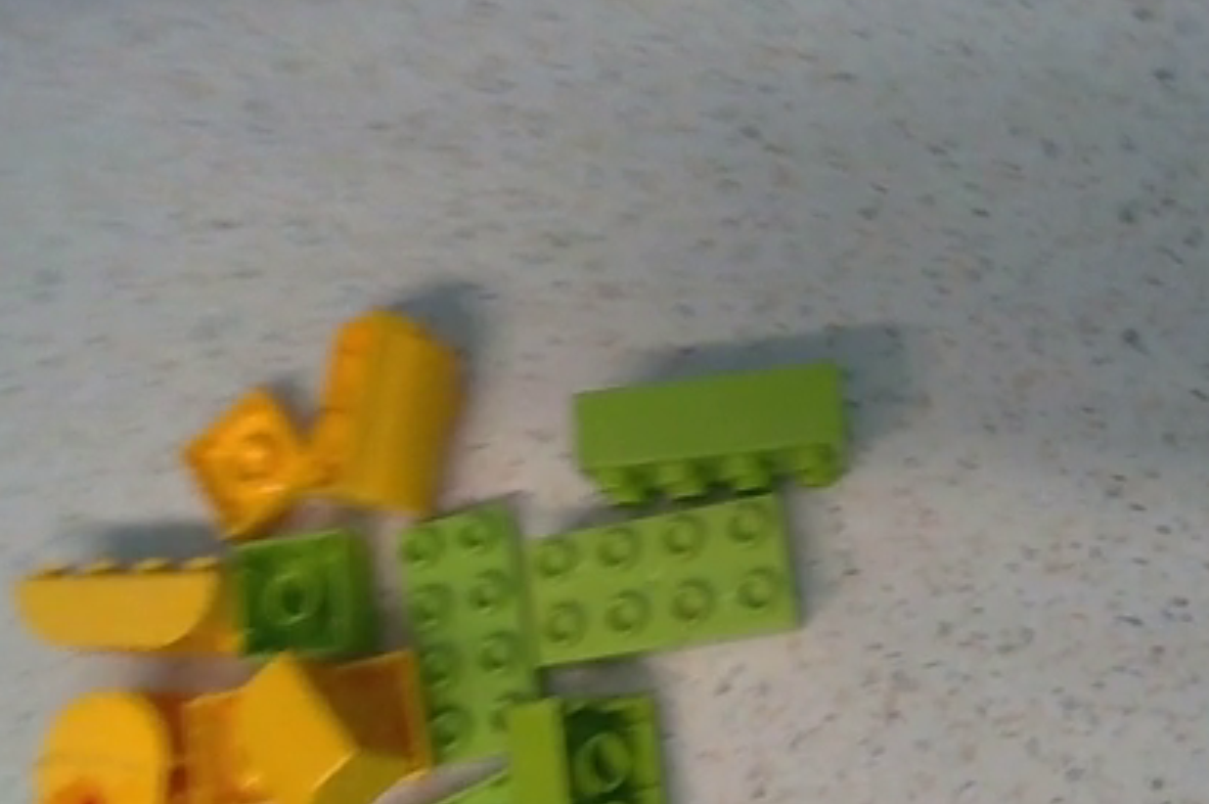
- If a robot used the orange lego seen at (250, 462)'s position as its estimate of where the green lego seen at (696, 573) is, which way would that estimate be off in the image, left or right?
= left
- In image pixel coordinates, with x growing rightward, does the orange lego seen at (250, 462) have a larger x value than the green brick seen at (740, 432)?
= no
